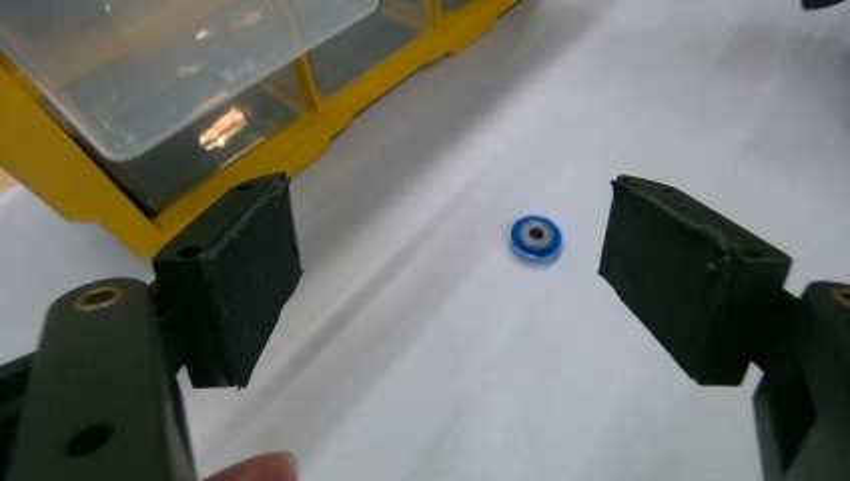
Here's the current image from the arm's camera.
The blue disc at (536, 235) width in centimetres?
~2.7 cm
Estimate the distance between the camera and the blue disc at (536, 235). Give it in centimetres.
~24.7 cm
